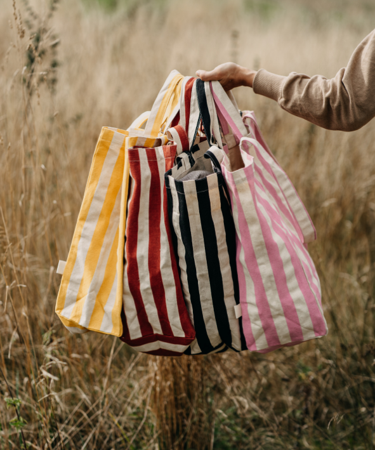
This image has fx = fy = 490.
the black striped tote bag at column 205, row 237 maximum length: 56.6 cm
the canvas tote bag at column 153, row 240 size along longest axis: 59.4 cm
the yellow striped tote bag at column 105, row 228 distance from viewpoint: 108.3 cm
